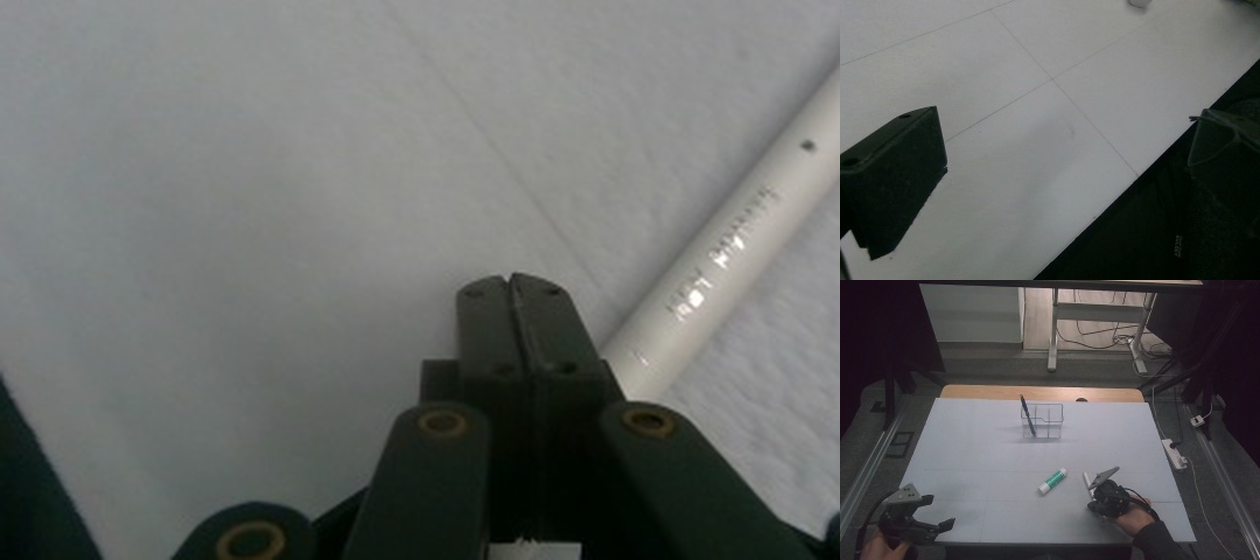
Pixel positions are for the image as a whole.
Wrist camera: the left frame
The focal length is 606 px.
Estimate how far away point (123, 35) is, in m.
0.130
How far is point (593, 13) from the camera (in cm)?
12.1
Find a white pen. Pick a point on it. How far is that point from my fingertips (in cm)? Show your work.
Where the fingertips would meet: at (499, 338), depth ≈ 11.2 cm
White pen: at (782, 197), depth ≈ 11.4 cm
Forward = object depth − fingertip depth = 11.4 − 11.2 = 0.2 cm
Right of the fingertips ≈ 5.4 cm
Down from the fingertips ≈ -2.7 cm
Total distance = √(forward² + right² + down²) = √(0.2² + 5.4² + (-2.7)²) = 6.0 cm
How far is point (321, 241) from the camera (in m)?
0.121
